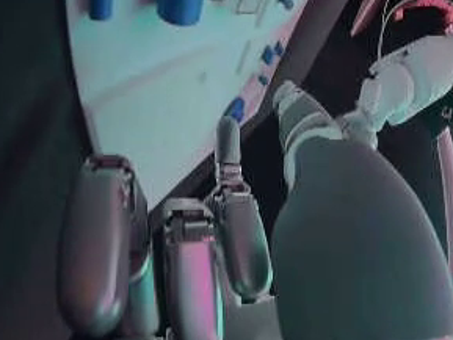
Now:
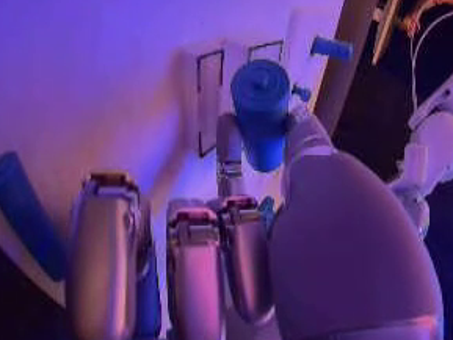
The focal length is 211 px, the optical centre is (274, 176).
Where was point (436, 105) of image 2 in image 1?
[395, 60]
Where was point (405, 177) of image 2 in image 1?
[361, 104]
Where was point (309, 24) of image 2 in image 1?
out of view
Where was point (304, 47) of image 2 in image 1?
out of view
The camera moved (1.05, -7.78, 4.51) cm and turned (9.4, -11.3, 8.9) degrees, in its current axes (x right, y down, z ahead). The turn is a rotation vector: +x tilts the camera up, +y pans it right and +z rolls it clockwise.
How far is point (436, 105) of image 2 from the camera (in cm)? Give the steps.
Match in image 1: (395, 60)
Lens distortion: too large to triangulate
Depth ≈ 27.6 cm
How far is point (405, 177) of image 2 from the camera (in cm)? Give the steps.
Match in image 1: (361, 104)
Lens distortion: too large to triangulate
Depth ≈ 28.7 cm
